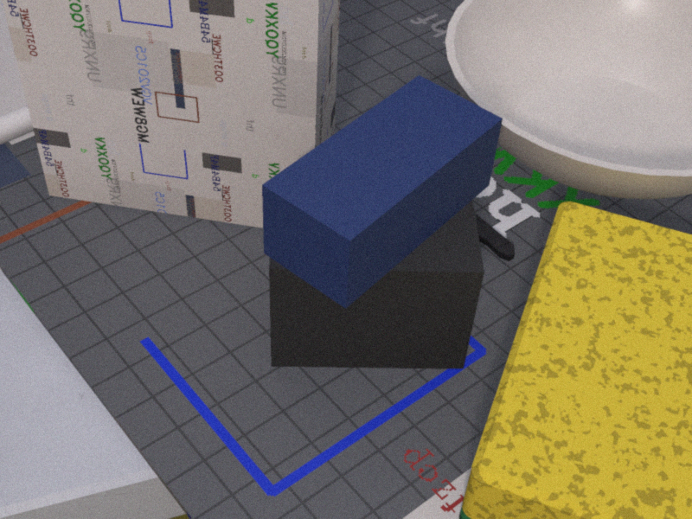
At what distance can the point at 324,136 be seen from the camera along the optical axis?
316 millimetres

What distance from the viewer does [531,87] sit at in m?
0.383

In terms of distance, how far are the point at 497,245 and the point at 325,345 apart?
77 millimetres

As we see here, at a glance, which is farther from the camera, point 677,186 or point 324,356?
point 677,186

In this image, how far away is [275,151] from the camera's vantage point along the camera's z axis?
11.86 inches

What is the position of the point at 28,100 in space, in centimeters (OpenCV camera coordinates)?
(-10.0, -5.0, 30.4)

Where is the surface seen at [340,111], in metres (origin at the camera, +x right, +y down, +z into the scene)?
(-0.002, -0.058, 0.375)

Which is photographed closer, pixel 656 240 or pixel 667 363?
pixel 667 363

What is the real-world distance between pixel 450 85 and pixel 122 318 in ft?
0.557

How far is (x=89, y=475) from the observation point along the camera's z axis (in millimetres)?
262

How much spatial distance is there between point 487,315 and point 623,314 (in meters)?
0.048

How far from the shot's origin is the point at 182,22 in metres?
0.273

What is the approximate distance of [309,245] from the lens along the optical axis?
0.796 ft

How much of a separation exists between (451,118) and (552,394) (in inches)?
3.12

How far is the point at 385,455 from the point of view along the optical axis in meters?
0.267

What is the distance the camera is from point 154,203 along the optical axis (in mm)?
327

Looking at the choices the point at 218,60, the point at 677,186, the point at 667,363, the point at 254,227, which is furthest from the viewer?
the point at 254,227
